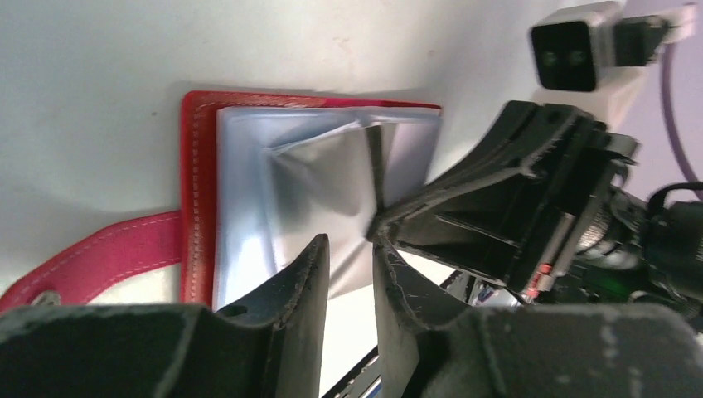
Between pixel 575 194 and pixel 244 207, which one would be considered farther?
pixel 575 194

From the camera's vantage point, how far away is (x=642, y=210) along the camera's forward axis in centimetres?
23.0

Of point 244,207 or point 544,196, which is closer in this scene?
point 244,207

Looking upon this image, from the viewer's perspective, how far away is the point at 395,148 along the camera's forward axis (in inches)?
7.27

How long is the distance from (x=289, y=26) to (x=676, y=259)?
9.22 inches

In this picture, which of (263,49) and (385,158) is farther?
(385,158)

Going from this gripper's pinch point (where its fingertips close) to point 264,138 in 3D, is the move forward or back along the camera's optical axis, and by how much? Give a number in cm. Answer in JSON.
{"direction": "back", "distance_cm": 1.9}

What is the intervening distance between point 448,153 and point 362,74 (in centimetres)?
12.9

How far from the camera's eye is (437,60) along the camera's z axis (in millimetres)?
209

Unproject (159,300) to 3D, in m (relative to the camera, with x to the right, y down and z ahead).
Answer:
(-0.072, 0.037, 0.132)

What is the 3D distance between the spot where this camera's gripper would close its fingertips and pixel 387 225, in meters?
0.034

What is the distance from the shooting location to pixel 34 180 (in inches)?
3.57

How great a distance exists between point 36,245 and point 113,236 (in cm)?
1.8

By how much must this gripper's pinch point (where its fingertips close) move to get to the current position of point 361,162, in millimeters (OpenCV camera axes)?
(6, -36, 21)

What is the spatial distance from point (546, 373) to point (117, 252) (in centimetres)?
12.2

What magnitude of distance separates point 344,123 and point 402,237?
0.217ft

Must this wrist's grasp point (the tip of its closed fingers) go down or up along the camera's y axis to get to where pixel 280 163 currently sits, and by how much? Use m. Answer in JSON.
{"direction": "up", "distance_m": 0.032}

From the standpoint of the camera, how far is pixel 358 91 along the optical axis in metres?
0.169

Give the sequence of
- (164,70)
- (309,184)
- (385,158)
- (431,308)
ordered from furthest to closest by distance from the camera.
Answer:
1. (385,158)
2. (309,184)
3. (164,70)
4. (431,308)

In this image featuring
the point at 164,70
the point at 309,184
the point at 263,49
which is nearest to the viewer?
the point at 164,70

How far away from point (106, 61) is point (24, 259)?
0.058m

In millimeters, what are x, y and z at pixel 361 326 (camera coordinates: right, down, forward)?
(6, 100, 283)

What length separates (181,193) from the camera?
0.122 m

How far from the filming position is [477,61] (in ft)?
0.813

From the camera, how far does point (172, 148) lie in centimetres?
11.4

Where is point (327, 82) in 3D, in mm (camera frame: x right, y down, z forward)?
(-11, -50, 152)

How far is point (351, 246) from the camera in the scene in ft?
0.623
